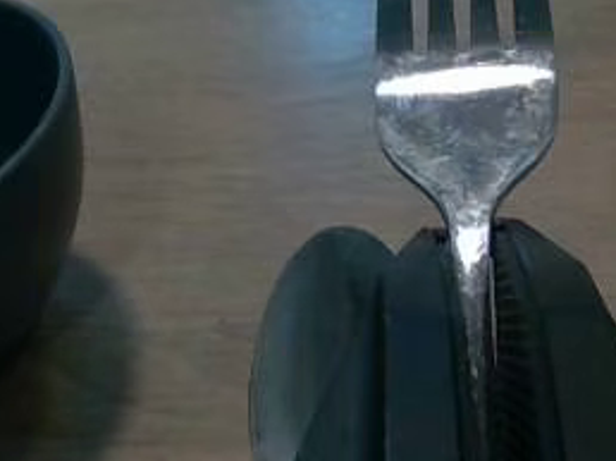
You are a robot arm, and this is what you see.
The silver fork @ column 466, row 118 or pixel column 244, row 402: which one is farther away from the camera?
pixel column 244, row 402
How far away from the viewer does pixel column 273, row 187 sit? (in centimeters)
26.6
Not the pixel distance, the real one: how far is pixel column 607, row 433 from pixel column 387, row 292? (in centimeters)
2.3
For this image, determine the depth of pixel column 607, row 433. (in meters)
0.073
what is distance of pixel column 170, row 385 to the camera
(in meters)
0.219
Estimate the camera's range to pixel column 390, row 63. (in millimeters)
126
